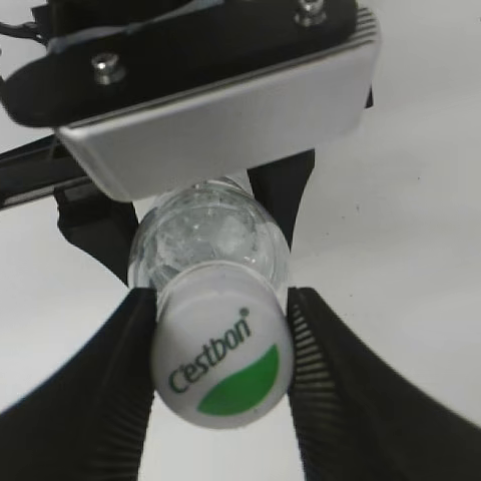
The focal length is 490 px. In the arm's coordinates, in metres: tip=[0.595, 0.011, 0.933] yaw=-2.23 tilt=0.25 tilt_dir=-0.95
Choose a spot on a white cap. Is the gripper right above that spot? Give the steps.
White cap: pixel (220, 346)
Going straight down, the gripper lands at: (223, 325)
Gap right in the image ≈ -0.003 m
Gap up in the image ≈ 0.005 m (as if seen from straight overhead; perspective puts the point's pixel below the landing spot)
Image right, in the arm's axes = (cos(yaw), sin(yaw)) = (cos(-2.23), sin(-2.23)) = (-0.612, -0.790)
Image up, in the arm's axes = (-sin(yaw), cos(yaw)) = (0.790, -0.612)
Move = gap right · image right + gap up · image up = -0.003 · (-0.612, -0.790) + 0.005 · (0.790, -0.612) = (0.006, -0.001) m
Target = tip + move = (0.595, 0.011) + (0.006, -0.001) = (0.601, 0.010) m
Length of the move = √(0.006² + (-0.001)²) = 0.006 m
Lined up (within 0.02 m)? 0.006 < 0.02, so yes
